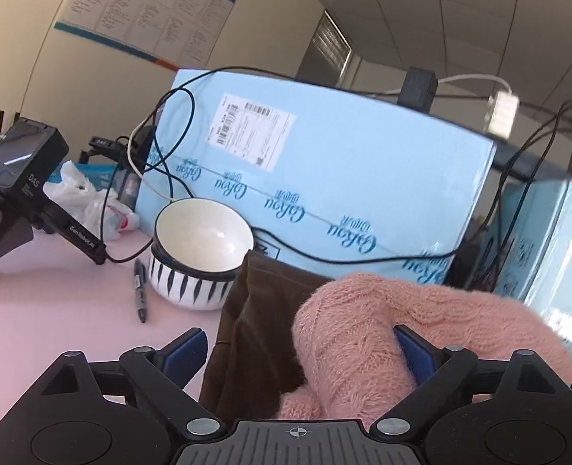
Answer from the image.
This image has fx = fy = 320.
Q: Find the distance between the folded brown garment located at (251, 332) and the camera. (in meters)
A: Approximately 0.16 meters.
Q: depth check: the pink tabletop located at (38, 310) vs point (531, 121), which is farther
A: Point (531, 121) is further.
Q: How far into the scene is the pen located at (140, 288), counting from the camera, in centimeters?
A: 32 centimeters from the camera.
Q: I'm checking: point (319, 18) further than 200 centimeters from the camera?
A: Yes
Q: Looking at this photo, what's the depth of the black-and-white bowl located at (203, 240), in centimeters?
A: I'd say 36 centimeters.
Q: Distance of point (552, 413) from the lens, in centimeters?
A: That's 5 centimeters.
